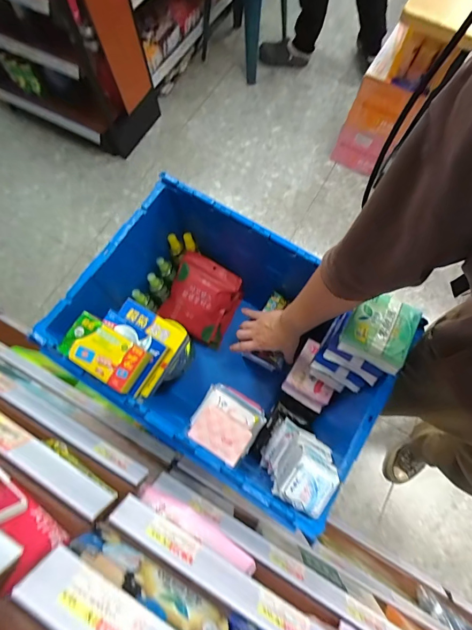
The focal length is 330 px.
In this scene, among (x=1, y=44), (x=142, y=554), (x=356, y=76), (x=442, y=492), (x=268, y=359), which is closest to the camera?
(x=142, y=554)

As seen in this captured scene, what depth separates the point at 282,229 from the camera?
1664mm

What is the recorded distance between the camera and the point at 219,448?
0.540 meters

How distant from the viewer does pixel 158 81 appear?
1793mm

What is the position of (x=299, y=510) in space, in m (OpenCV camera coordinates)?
(0.097, 0.299, 0.506)

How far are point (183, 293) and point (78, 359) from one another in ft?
1.131

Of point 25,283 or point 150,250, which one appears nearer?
point 150,250

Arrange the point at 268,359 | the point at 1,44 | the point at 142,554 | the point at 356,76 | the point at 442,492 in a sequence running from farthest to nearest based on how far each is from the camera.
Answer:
1. the point at 356,76
2. the point at 1,44
3. the point at 442,492
4. the point at 268,359
5. the point at 142,554

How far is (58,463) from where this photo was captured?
1.357ft

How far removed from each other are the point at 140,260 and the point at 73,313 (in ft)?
0.687

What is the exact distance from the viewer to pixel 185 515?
0.538 meters

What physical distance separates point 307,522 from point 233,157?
172.9 centimetres

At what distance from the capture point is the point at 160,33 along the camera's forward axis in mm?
1675

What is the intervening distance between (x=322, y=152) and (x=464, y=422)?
1.688 meters

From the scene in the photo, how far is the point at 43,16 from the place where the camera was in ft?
4.088

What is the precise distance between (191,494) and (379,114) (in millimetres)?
1650

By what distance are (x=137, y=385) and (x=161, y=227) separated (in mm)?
373

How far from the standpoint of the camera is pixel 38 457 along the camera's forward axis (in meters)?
0.405

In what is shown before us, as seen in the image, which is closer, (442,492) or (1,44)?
(442,492)

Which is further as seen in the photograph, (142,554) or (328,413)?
(328,413)

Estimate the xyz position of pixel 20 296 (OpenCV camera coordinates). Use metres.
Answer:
(-1.015, -0.087, 1.557)

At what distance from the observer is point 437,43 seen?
1.194 m

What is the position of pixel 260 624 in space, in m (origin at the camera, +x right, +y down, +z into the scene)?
(0.027, 0.330, 0.352)
